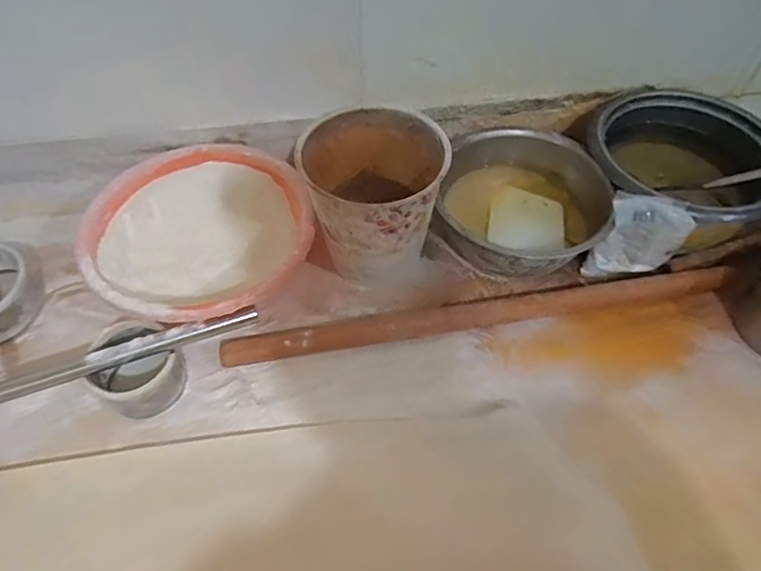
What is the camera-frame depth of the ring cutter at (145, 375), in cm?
62.5
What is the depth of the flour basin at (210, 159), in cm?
70.3
